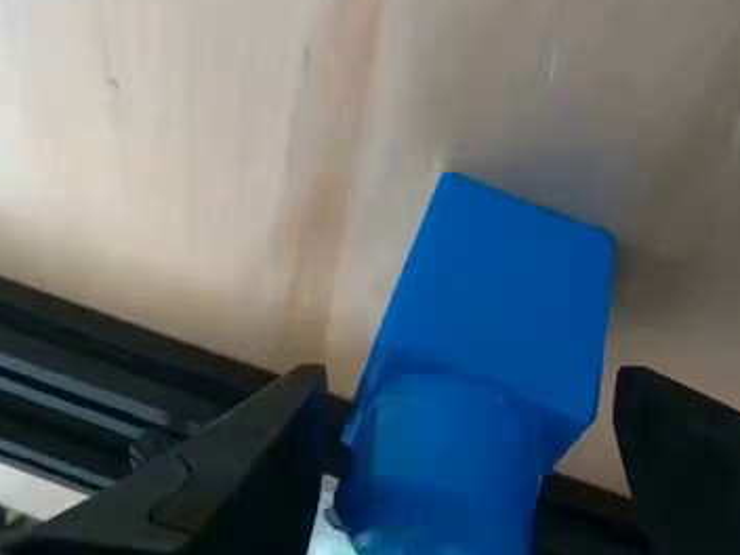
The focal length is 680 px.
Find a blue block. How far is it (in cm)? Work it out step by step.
Location: (490, 387)
Edges: (369, 357), (579, 437)
Span in pixels = √((579 - 369)² + (437 - 357)²) = 225 px
Real span ≈ 3.0 cm
Distance from the camera = focal length × real span / span in pixels = 680 × 3.0 / 225 = 9.1 cm
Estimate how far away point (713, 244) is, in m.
0.109
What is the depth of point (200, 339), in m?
0.169
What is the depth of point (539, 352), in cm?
9.2
